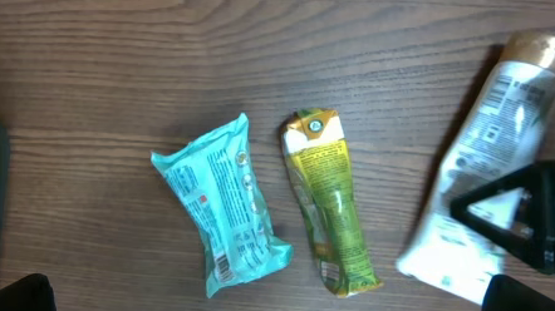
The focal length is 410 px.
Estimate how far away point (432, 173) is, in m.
0.343
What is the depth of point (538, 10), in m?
0.342
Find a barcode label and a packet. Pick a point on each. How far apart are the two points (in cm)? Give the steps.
Barcode label: pixel (494, 98), depth ≈ 30.8 cm
Packet: pixel (206, 172), depth ≈ 31.6 cm
Gap in the image plane ≈ 22.6 cm
Depth gap = 31.6 − 30.8 = 0.8 cm
Total distance = √(gap in the image plane² + depth gap²) = √(22.6² + 0.8²) = 22.6 cm
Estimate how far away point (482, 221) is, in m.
0.278
